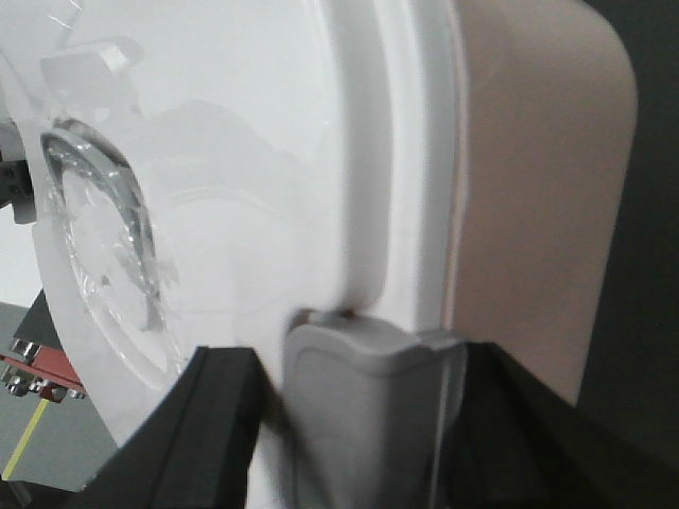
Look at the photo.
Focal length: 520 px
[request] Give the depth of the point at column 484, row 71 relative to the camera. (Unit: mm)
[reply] 87 mm.
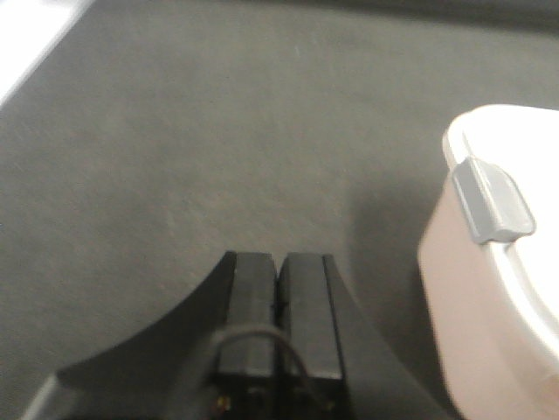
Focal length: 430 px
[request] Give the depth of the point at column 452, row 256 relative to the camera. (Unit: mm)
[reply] 306 mm.
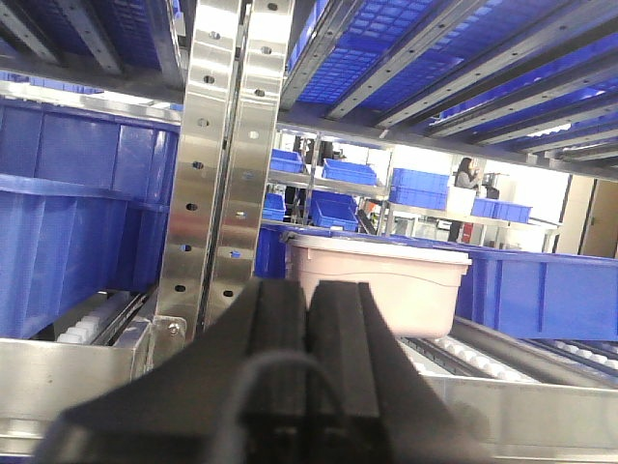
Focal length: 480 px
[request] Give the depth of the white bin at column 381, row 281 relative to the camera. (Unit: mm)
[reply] 730 mm.
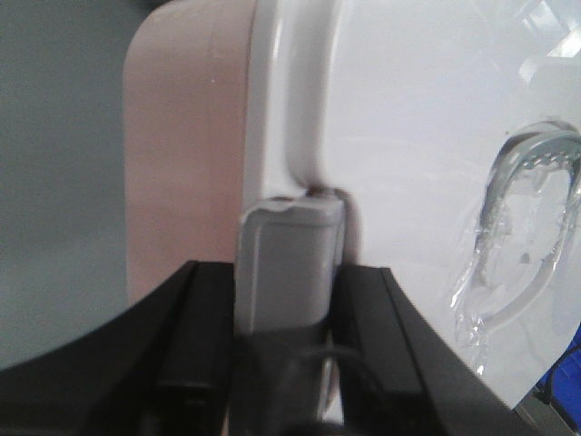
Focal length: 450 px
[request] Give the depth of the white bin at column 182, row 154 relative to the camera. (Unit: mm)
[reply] 114 mm.
